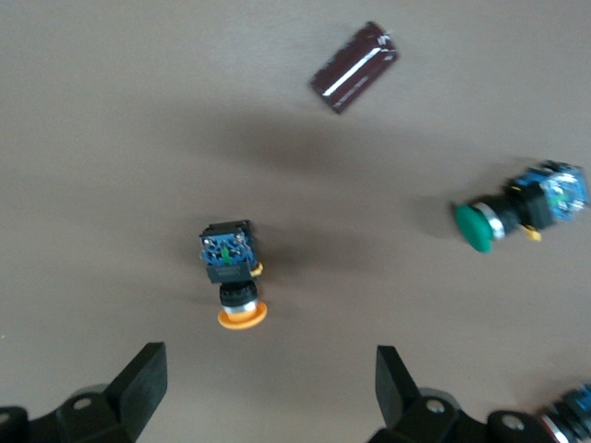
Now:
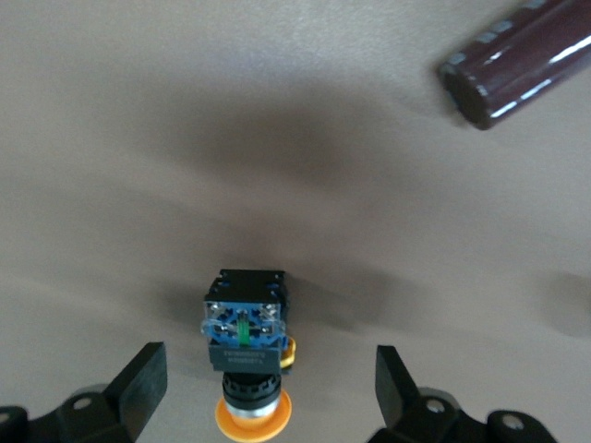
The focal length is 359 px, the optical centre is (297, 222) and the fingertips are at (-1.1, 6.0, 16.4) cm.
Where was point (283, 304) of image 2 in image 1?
[248, 236]
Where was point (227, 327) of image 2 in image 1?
[215, 253]
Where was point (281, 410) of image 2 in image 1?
[258, 309]
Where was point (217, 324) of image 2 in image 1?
[209, 251]
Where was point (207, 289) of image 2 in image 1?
[200, 232]
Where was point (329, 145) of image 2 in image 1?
[263, 136]
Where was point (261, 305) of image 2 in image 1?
[233, 235]
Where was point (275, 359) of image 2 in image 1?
[247, 270]
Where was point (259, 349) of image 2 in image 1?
[236, 264]
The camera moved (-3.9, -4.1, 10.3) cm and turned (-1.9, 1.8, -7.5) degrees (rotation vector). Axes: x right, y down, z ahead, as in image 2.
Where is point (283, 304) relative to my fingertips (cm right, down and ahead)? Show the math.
Same point in image 1: (248, 236)
Lens distortion: small
Without the rotation = (248, 236) rotated by (1.9, -1.8, 7.5) degrees = (236, 217)
Parallax in y = 217 - 304 = -87 px
Pixels from centre = 217 - 222 = -5 px
Depth = (focal length * move down - pixels from centre * move ahead) / parallax = (359 * (-4.1) - (-5) * 10.3) / (-87) = (-1471.9 - (-51.5)) / (-87) = -1420.4 / (-87) = 16.3 cm
Right of the camera = (x - centre x) * depth / focal length = (283 - 297) * 16.3 / 359 = -0.6 cm
Down from the camera = (y - centre y) * depth / focal length = (304 - 222) * 16.3 / 359 = 3.7 cm
Offset = (right, down, depth) - fingertips = (-0.6, 3.7, 16.3) - (-1.1, 6.0, 16.4) = (0.5, -2.3, -0.1) cm
Between the fingers? no
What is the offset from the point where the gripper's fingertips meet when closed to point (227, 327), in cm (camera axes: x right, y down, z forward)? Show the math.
Same point in image 1: (215, 253)
Lens distortion: small
Without the rotation = (215, 253) rotated by (1.9, -1.8, 7.5) degrees = (201, 230)
Parallax in y = 230 - 327 = -97 px
Pixels from centre = 230 - 222 = 8 px
Depth = (focal length * move down - pixels from centre * move ahead) / parallax = (359 * (-4.1) - 8 * 10.3) / (-97) = (-1471.9 - 82.4) / (-97) = -1554.3 / (-97) = 16.0 cm
Right of the camera = (x - centre x) * depth / focal length = (227 - 297) * 16.0 / 359 = -3.1 cm
Down from the camera = (y - centre y) * depth / focal length = (327 - 222) * 16.0 / 359 = 4.7 cm
Offset = (right, down, depth) - fingertips = (-3.1, 4.7, 16.0) - (-1.1, 6.0, 16.4) = (-2.0, -1.3, -0.4) cm
Between the fingers? maybe
